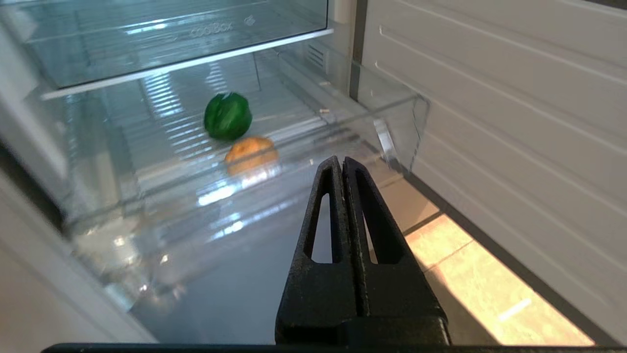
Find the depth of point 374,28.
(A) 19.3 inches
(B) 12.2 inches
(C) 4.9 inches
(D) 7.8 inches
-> A
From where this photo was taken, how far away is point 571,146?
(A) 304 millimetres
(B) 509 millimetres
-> A
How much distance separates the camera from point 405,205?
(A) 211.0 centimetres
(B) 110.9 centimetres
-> B
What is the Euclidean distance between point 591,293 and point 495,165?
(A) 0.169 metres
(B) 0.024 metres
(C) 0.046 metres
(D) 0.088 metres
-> A
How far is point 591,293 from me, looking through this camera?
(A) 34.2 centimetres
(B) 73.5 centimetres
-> A
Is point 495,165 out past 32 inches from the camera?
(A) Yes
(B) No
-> B
